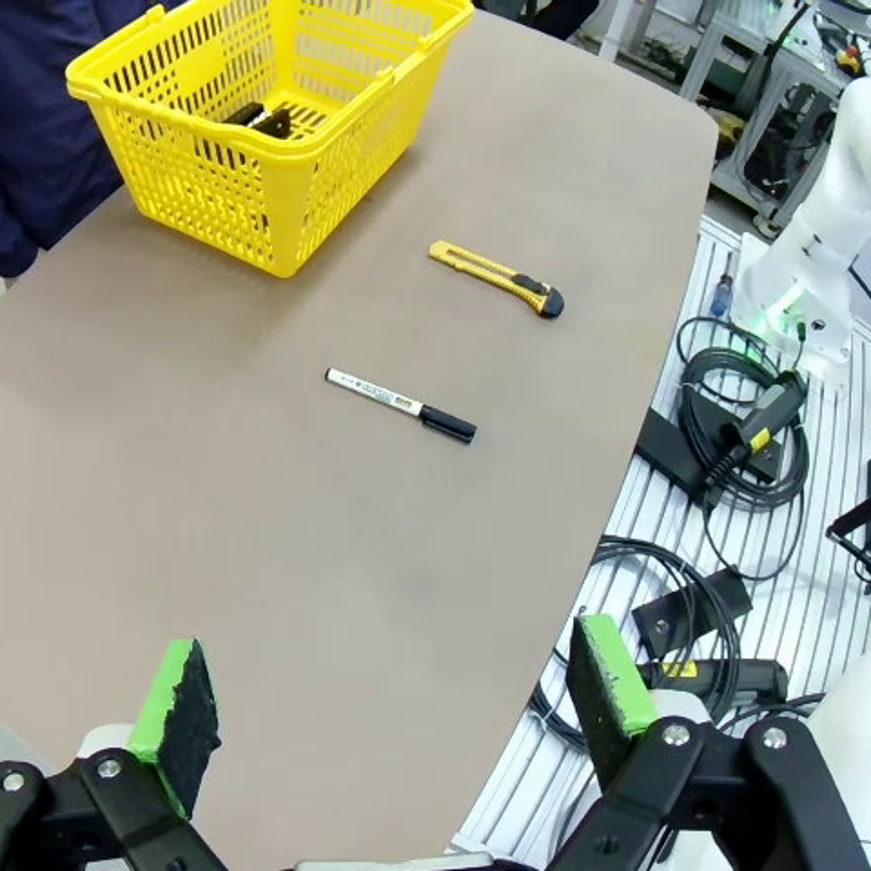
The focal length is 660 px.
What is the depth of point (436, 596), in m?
0.486
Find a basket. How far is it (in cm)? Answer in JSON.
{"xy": [220, 191], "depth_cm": 51.8}
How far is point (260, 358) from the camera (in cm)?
57.2
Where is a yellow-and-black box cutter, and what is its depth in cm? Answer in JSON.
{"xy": [496, 276], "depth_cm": 62.6}
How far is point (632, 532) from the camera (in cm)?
68.1
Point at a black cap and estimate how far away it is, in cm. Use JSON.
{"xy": [449, 425], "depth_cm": 54.6}
